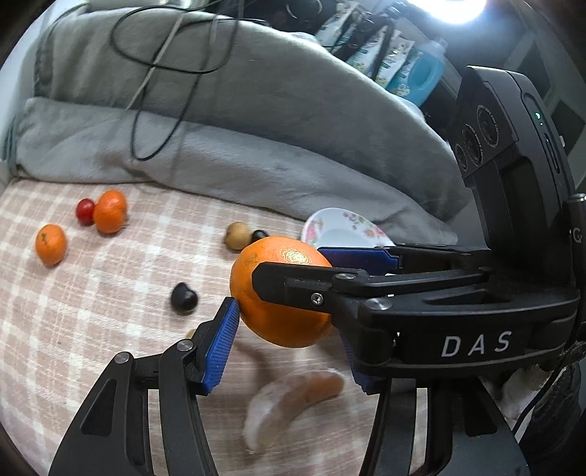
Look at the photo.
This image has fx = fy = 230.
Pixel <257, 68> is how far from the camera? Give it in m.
0.19 metres.
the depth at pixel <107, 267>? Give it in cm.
15 centimetres.
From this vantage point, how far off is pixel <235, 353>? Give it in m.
0.16 metres.
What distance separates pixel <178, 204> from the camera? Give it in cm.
22 centimetres.
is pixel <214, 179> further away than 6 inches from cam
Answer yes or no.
Yes.
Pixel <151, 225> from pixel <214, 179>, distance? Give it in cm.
9 centimetres.
